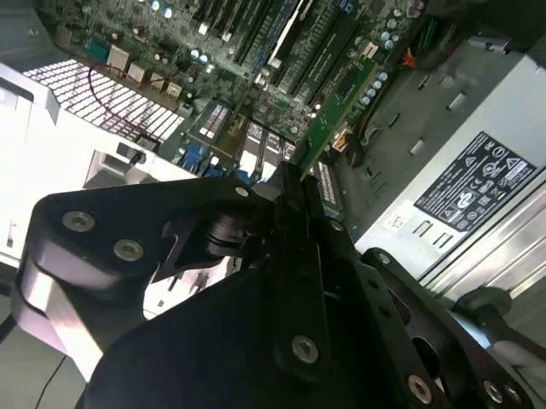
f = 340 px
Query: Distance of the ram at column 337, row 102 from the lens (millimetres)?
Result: Roughly 164 millimetres.
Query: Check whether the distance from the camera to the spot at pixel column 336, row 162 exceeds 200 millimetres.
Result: yep
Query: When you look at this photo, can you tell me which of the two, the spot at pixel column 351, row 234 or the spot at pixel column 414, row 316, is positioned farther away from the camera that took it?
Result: It would be the spot at pixel column 351, row 234.
